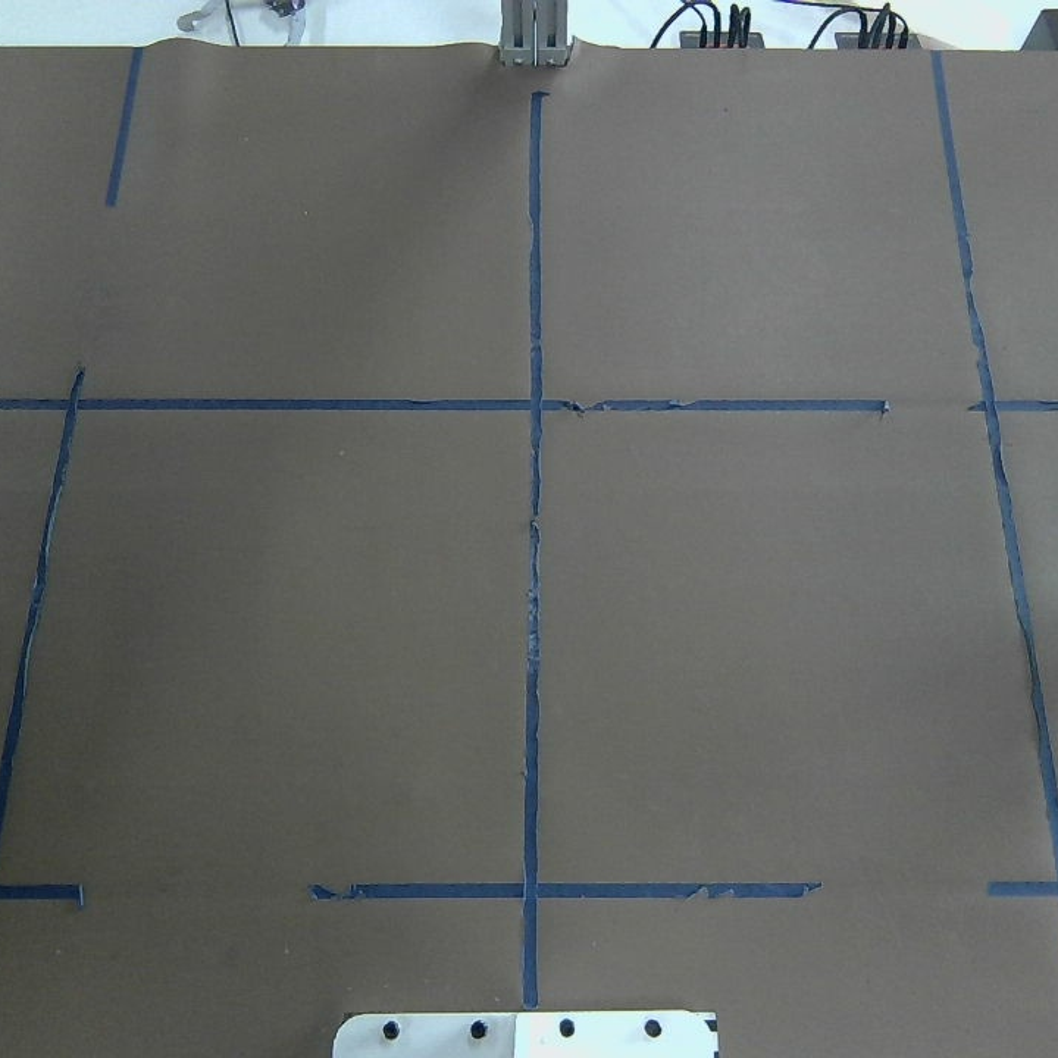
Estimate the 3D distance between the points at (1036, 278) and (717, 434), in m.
0.343
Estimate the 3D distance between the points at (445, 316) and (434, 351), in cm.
3.9
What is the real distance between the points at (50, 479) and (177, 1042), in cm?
46.0
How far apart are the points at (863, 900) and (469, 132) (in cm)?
77.4
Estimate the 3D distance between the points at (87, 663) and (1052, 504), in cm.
80.8
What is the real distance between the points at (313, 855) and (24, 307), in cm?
56.5
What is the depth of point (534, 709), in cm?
80.2
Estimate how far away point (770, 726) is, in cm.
79.8
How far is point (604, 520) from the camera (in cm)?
86.1
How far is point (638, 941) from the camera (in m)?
0.743
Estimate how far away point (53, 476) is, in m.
0.866
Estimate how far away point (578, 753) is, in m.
0.793
